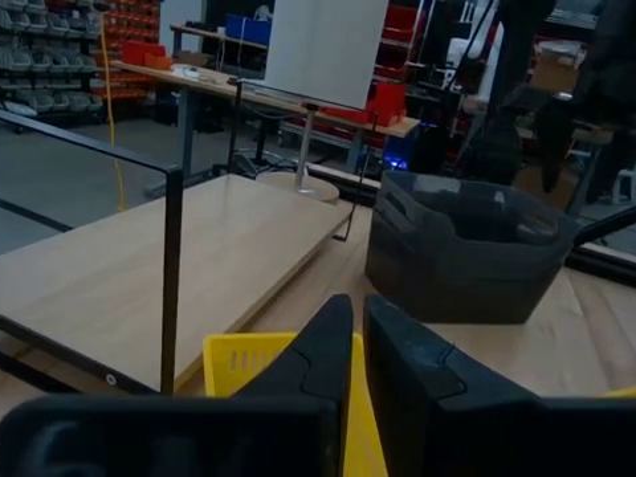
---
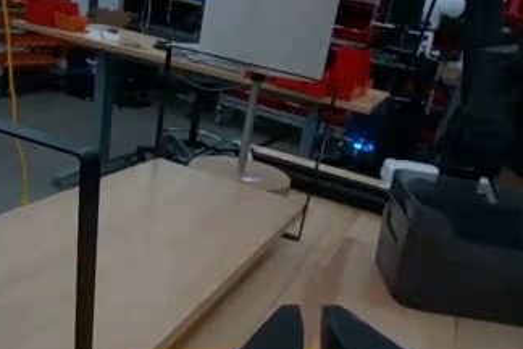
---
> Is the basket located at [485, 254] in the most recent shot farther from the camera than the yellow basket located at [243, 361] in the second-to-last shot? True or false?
true
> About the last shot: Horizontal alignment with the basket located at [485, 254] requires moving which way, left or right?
right
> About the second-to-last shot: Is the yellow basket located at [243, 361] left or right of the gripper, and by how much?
left by 6.6 cm
